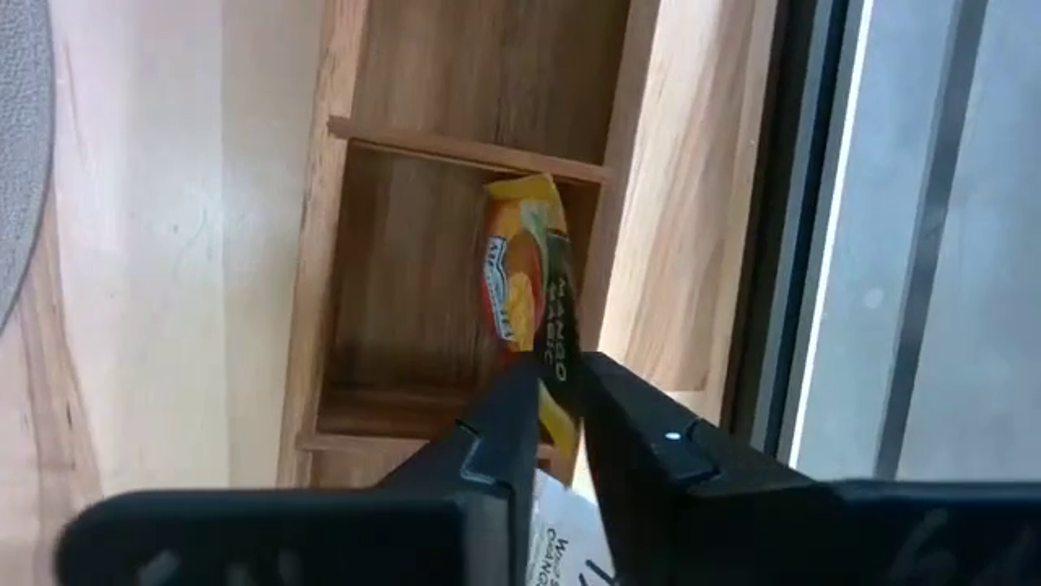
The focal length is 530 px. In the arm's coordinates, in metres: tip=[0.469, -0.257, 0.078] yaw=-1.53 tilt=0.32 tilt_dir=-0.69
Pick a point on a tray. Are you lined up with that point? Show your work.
Tray: pixel (383, 244)
Going straight down, the gripper lands at: (563, 377)
Error right in the image ≈ -0.039 m
Error up in the image ≈ 0.025 m
Image right, in the arm's axes = (cos(yaw), sin(yaw)) = (cos(-1.53), sin(-1.53)) = (0.041, -0.999)
Image up, in the arm's axes = (-sin(yaw), cos(yaw)) = (0.999, 0.041)
Move = error right × image right + error up × image up = -0.039 × (0.041, -0.999) + 0.025 × (0.999, 0.041) = (0.023, 0.040) m
Goal = tip + move = (0.469, -0.257) + (0.023, 0.040) = (0.492, -0.217) m
Distance to move = √(0.023² + 0.040²) = 0.046 m
Lined up (within 0.02 m)? 0.046 ≥ 0.02, so no
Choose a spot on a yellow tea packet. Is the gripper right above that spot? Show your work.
Yellow tea packet: pixel (524, 267)
Going straight down, the gripper lands at: (563, 377)
Error right in the image ≈ -0.004 m
Error up in the image ≈ 0.021 m
Image right, in the arm's axes = (cos(yaw), sin(yaw)) = (cos(-1.53), sin(-1.53)) = (0.041, -0.999)
Image up, in the arm's axes = (-sin(yaw), cos(yaw)) = (0.999, 0.041)
Move = error right × image right + error up × image up = -0.004 × (0.041, -0.999) + 0.021 × (0.999, 0.041) = (0.021, 0.005) m
Goal = tip + move = (0.469, -0.257) + (0.021, 0.005) = (0.490, -0.252) m
Distance to move = √(0.021² + 0.005²) = 0.022 m
Lined up (within 0.02 m)? 0.022 ≥ 0.02, so no
